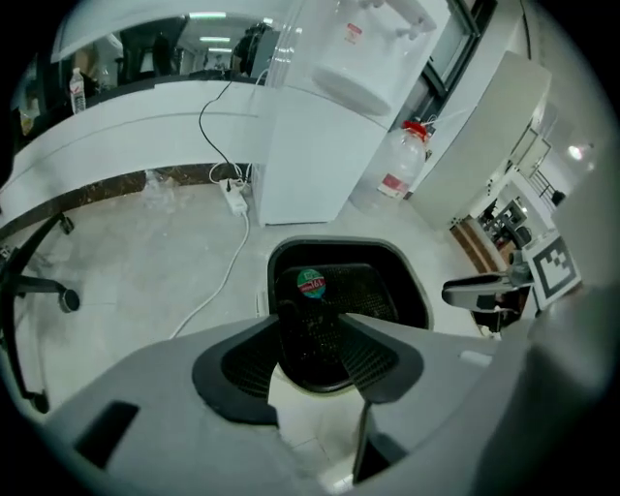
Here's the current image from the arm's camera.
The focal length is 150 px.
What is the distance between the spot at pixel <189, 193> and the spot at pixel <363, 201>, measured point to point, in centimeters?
82 centimeters
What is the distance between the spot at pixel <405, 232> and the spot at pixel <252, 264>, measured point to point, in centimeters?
91 centimeters
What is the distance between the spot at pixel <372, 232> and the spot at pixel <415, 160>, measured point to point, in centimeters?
40 centimeters
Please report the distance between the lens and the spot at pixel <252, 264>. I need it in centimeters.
40 centimeters
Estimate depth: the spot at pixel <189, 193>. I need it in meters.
0.46 meters
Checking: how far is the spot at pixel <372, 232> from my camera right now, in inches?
28 inches
